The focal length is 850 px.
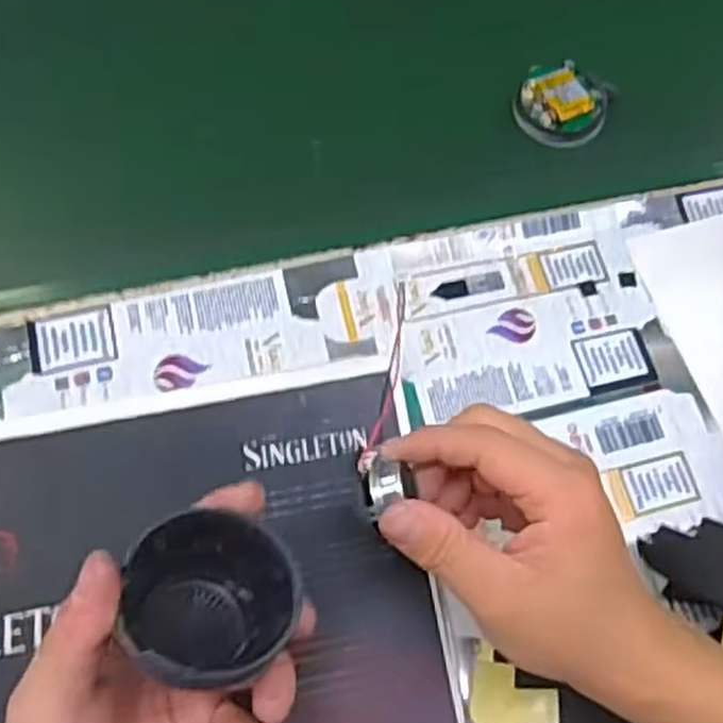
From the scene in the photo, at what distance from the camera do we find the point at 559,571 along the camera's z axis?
12.51 inches

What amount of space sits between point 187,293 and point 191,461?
0.091 metres

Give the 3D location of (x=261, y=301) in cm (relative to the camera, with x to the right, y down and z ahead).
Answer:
(-5.2, -3.3, 46.7)

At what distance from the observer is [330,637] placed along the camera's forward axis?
0.399m

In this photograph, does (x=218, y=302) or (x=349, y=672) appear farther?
(x=218, y=302)

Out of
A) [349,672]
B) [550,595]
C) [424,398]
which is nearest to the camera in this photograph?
[550,595]

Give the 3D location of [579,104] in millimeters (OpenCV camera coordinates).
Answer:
(140, -164, 520)

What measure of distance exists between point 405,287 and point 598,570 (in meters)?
0.203

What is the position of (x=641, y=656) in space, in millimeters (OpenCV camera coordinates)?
(108, 112, 321)

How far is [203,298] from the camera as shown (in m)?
0.466

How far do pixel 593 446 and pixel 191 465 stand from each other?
0.202 metres

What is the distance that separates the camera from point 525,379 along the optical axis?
44.9cm

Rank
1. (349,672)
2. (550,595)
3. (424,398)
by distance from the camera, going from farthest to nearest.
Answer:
1. (424,398)
2. (349,672)
3. (550,595)

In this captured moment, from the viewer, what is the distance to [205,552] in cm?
32.9

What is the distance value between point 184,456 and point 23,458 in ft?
0.243

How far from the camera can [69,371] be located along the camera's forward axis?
1.490ft

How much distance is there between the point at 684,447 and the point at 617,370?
53 mm

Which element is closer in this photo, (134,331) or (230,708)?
(230,708)

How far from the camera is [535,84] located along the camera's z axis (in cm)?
52.2

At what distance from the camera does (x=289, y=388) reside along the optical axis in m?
0.449

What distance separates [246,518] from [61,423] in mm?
159

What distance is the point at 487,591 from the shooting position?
0.319 meters

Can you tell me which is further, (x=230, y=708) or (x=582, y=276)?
(x=582, y=276)
